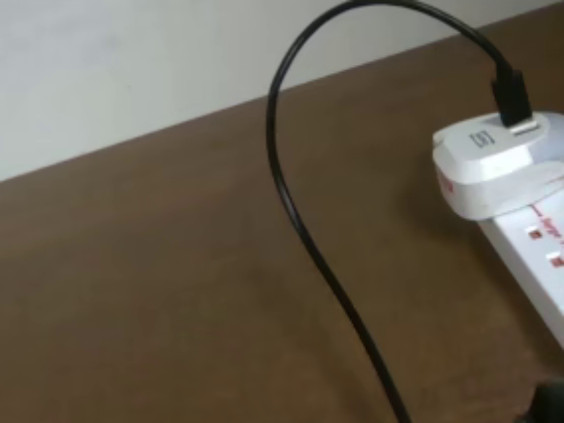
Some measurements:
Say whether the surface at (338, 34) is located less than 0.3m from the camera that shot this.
no

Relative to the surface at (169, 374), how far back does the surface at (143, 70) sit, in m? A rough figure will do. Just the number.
0.24

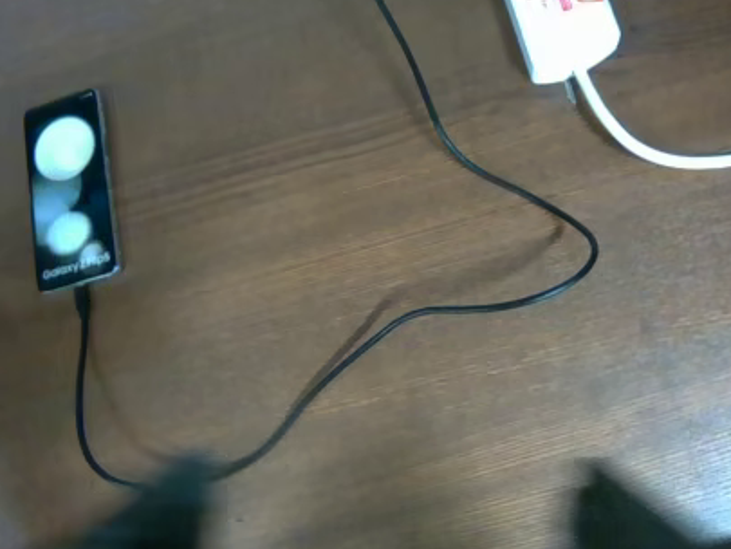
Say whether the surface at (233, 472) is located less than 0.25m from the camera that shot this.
no

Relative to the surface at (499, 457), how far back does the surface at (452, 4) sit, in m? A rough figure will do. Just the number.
0.07

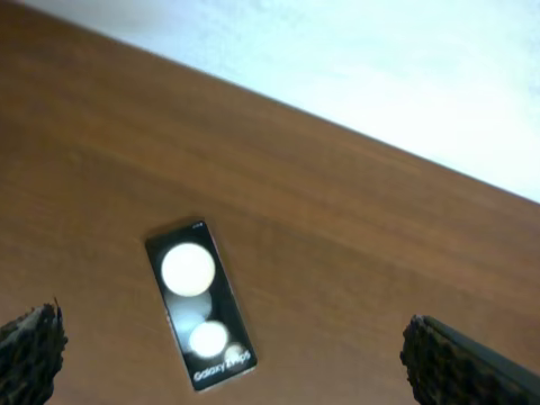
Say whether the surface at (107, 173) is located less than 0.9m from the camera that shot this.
yes

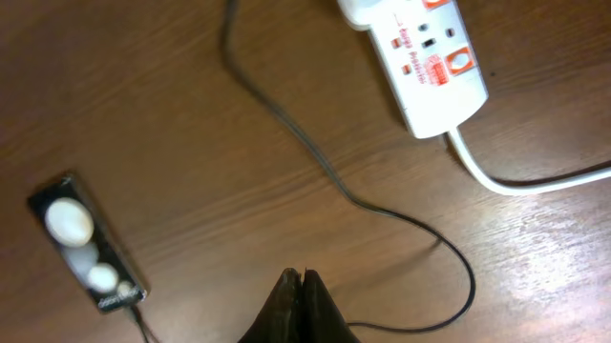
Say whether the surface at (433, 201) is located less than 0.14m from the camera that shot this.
no

